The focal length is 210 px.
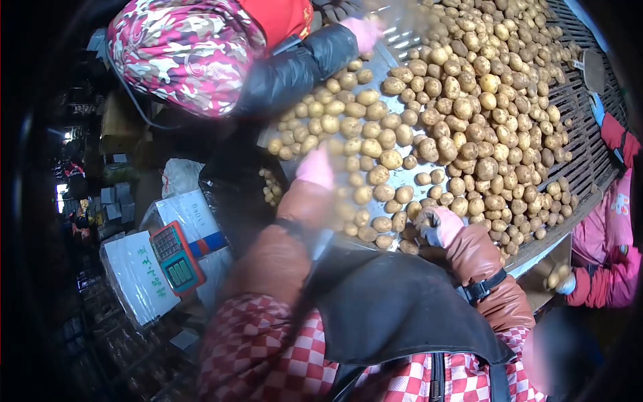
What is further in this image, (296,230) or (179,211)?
(179,211)

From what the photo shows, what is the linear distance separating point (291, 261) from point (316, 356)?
210 millimetres

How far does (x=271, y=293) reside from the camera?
0.921 ft

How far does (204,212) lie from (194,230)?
12.4 cm

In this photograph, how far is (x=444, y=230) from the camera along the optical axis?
14.66 inches

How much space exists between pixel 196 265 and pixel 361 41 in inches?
32.66

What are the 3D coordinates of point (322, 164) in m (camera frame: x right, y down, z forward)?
(-0.023, -0.080, 0.446)

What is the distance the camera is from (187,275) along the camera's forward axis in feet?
1.84

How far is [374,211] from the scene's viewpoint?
1.693ft

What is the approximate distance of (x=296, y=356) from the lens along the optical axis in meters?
0.14

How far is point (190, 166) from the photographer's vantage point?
1.05m

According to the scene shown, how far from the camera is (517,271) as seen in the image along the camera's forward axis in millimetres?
405

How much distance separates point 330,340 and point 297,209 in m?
0.26

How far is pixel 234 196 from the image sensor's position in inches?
31.91

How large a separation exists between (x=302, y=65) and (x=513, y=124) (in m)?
0.48

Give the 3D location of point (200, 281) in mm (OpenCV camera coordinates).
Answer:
(-489, 294, 596)

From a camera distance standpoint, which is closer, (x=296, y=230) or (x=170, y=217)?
(x=296, y=230)

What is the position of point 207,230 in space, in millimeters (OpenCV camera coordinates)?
(-563, 133, 789)

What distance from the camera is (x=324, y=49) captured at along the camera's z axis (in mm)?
317

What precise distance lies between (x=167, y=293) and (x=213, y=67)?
1.04 meters
